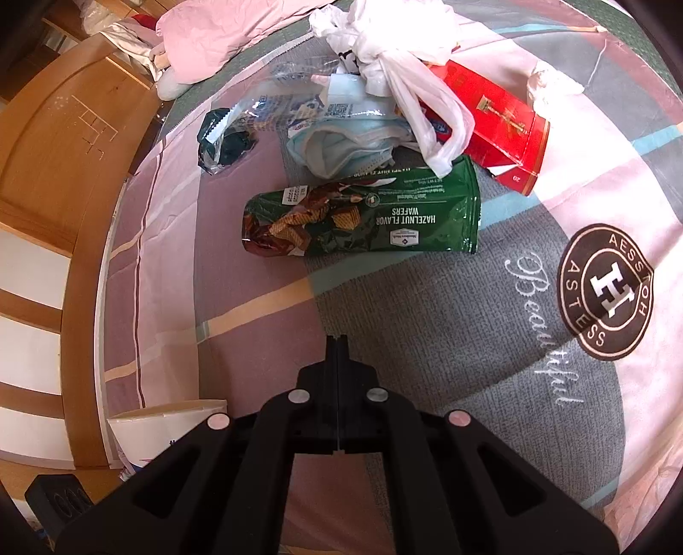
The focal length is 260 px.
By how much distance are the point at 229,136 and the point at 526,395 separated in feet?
0.957

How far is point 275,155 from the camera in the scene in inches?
8.60

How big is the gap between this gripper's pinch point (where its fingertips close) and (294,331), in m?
0.044

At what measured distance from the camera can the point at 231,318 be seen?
7.37 inches

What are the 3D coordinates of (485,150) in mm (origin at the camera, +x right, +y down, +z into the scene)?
(80, -69, 115)

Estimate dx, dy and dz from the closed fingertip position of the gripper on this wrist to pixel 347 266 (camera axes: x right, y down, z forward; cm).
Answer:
(0.4, -4.3, 3.0)

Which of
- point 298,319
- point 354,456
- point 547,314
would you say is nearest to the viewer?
point 547,314

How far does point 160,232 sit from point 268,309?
0.743 ft

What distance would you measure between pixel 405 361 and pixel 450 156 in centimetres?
10.2

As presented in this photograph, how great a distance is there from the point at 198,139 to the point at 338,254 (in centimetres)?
21.3

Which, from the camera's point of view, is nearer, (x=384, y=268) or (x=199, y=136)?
(x=384, y=268)

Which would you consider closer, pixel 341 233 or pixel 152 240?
pixel 341 233

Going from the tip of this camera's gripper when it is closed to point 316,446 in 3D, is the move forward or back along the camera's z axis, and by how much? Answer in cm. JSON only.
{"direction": "back", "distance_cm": 6.6}

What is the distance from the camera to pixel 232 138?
0.206m

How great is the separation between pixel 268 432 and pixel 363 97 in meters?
0.177

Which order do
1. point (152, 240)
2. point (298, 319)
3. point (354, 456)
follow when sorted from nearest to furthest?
1. point (354, 456)
2. point (298, 319)
3. point (152, 240)

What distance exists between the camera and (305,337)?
15.7 centimetres

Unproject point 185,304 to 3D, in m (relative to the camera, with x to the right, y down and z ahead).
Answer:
(-0.144, 0.026, 0.218)

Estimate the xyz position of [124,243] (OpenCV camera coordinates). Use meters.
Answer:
(-0.366, -0.058, 0.336)

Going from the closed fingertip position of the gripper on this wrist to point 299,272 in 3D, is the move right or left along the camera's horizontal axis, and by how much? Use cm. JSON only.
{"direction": "left", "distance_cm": 2.7}

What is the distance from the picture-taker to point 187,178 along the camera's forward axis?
290 millimetres

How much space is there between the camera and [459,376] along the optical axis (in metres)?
0.116

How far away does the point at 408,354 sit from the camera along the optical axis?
0.130 m

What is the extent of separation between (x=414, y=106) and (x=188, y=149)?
37.1cm

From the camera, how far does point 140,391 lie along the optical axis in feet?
0.744

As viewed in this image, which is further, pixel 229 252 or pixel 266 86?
pixel 229 252

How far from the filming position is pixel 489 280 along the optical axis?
0.121m
